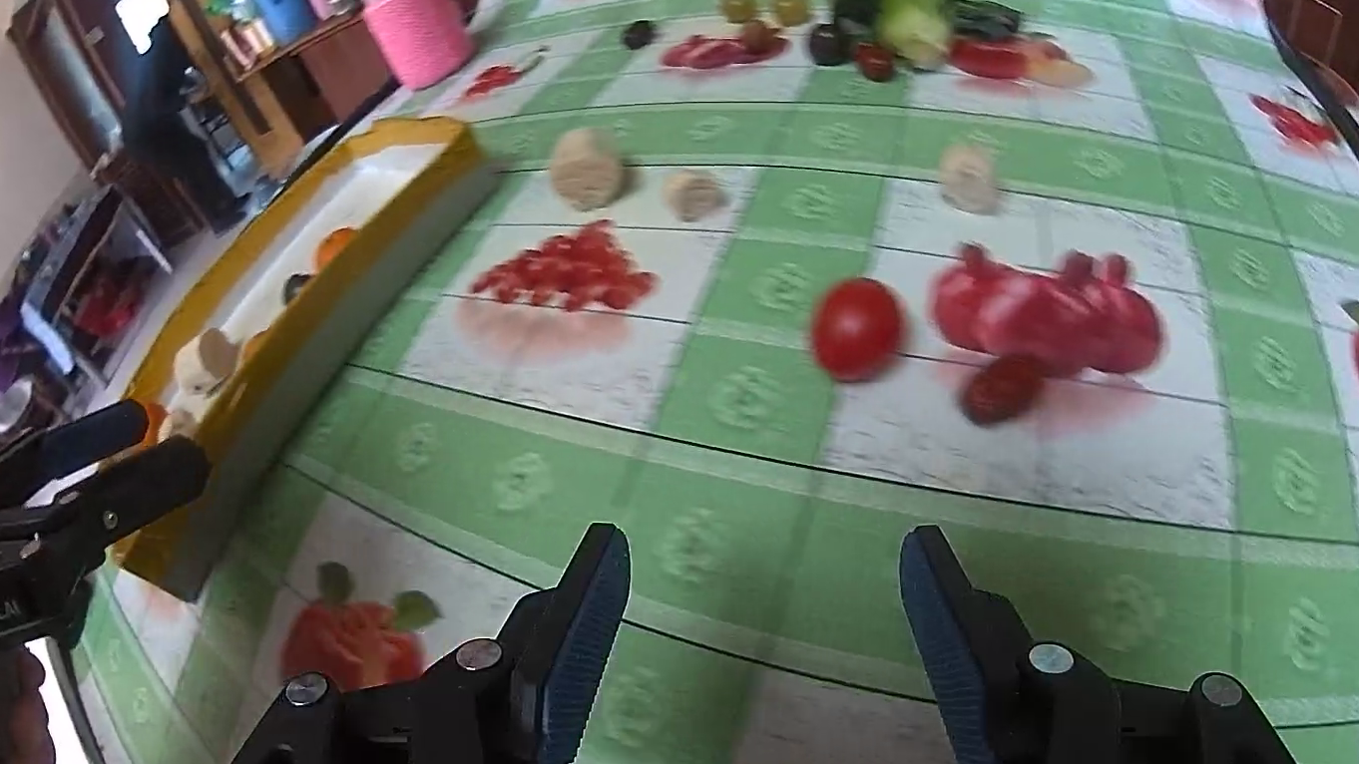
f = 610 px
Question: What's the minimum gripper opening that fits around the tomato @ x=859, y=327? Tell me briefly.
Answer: Around 31mm across.

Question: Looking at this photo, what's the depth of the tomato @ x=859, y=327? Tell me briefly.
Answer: Estimated at 182mm.

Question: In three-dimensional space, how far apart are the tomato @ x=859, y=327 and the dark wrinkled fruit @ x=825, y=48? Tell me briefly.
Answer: Roughly 221mm in a straight line.

